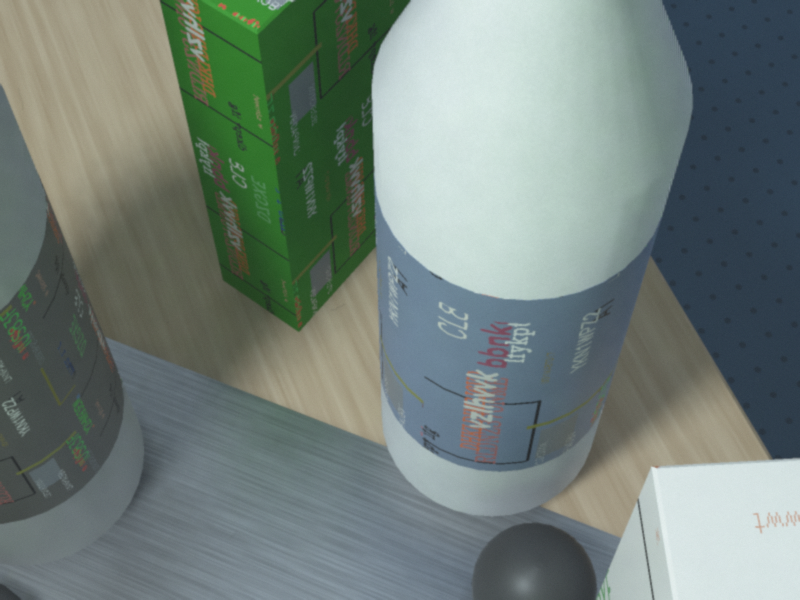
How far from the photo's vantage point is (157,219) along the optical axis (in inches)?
20.72

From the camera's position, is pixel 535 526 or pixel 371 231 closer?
pixel 535 526

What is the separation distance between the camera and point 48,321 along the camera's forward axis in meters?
0.355

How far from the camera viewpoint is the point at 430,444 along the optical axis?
16.79 inches

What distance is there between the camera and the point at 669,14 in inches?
53.66

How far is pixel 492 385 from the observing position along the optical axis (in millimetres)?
375

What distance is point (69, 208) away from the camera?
1.735ft

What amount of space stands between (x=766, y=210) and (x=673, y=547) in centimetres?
103.4

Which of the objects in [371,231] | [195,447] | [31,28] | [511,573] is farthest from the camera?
[31,28]

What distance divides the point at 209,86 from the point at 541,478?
16.5 cm

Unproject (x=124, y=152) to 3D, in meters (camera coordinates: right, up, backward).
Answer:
(-0.111, 0.059, -0.542)

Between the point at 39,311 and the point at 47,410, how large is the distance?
0.137 feet

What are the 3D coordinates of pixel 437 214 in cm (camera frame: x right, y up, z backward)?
(0.9, 2.0, -31.3)

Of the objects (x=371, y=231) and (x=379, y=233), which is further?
(x=371, y=231)

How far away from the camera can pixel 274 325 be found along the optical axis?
0.503 m

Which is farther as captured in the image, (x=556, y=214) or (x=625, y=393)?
(x=625, y=393)

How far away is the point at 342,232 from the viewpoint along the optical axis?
48.2 centimetres

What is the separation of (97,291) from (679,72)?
0.902 ft

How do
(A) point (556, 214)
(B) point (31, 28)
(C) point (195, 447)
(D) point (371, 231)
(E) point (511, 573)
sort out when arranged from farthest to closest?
1. (B) point (31, 28)
2. (D) point (371, 231)
3. (C) point (195, 447)
4. (E) point (511, 573)
5. (A) point (556, 214)

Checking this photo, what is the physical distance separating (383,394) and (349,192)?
73mm

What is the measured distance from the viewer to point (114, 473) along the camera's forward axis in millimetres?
441

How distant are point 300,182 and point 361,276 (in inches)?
3.56

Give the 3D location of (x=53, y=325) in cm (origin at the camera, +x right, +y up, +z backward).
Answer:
(-9.2, -0.7, -35.9)
